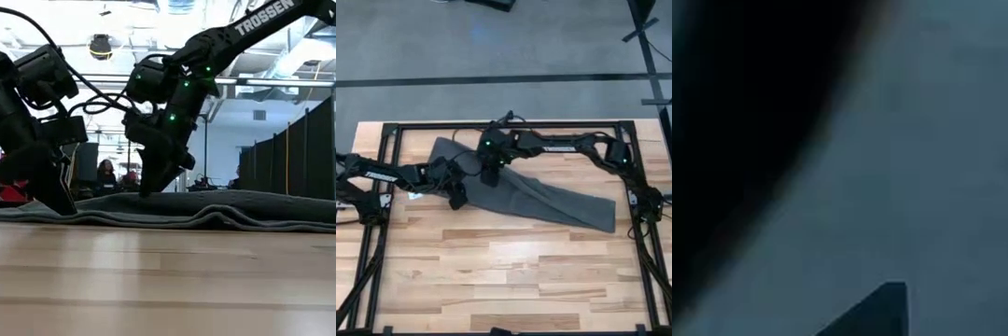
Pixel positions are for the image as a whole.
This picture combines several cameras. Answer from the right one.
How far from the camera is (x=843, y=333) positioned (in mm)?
80

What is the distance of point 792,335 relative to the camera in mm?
163

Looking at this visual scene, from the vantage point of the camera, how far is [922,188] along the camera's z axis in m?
0.17

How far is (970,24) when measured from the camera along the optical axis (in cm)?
17.8

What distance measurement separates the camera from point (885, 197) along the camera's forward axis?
0.553 ft

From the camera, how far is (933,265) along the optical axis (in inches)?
6.22

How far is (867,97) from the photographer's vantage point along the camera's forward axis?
0.590 ft

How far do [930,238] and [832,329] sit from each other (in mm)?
83

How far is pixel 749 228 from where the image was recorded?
177 mm

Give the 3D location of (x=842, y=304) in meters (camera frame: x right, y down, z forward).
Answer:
(0.001, 0.037, 0.162)

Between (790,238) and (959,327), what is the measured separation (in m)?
0.05

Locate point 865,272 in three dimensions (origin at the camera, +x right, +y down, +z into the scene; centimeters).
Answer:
(0.8, 2.9, 16.3)

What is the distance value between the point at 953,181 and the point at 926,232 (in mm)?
16

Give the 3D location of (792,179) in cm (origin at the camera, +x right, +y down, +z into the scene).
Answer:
(-1.3, 0.3, 17.9)

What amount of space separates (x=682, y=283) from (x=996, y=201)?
92 millimetres

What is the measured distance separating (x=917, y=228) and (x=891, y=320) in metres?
0.08

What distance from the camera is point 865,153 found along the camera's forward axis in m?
0.17

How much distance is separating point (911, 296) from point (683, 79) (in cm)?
9.4
